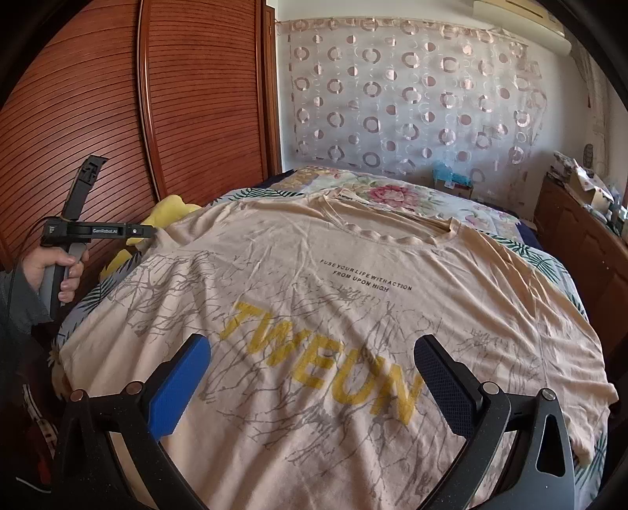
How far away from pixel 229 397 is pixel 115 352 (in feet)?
0.455

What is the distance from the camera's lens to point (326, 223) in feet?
1.143

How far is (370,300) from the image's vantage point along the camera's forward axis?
230 millimetres

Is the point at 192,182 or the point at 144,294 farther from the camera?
the point at 192,182

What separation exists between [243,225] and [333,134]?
1.901 m

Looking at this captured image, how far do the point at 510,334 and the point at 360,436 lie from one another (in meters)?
0.175

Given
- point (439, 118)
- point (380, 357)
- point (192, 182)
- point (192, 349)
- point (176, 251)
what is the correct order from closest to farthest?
point (192, 349) < point (380, 357) < point (176, 251) < point (192, 182) < point (439, 118)

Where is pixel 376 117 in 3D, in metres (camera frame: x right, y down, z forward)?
(0.515, -1.209, 1.632)

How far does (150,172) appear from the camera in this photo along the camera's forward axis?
0.703 meters

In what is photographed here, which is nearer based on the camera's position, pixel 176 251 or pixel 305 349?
pixel 305 349

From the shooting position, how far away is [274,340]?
19.9 centimetres

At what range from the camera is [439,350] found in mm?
88

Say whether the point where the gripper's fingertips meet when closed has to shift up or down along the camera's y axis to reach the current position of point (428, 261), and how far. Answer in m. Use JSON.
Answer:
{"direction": "up", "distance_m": 0.045}

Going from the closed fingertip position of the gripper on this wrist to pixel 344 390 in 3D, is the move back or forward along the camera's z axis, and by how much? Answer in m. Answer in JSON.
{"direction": "forward", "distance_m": 0.031}

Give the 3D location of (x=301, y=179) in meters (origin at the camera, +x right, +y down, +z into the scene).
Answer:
(-0.060, -0.465, 1.218)

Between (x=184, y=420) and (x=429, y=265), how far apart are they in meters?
0.291

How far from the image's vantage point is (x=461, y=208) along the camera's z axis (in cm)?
103.6

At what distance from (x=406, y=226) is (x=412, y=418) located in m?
0.264

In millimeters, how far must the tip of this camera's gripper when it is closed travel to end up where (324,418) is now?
68

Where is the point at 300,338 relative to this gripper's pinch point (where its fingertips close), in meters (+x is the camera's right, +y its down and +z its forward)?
(-0.012, 0.023, 0.071)

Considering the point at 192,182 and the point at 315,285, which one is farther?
the point at 192,182

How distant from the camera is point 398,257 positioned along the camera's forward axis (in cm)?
28.1

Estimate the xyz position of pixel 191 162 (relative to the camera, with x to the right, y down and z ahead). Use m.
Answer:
(-0.497, -0.434, 0.843)

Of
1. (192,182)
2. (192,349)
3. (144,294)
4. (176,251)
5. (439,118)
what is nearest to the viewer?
(192,349)

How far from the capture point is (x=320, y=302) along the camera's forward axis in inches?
9.11

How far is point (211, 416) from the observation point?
14.1 cm

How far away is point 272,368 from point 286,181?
1.148 meters
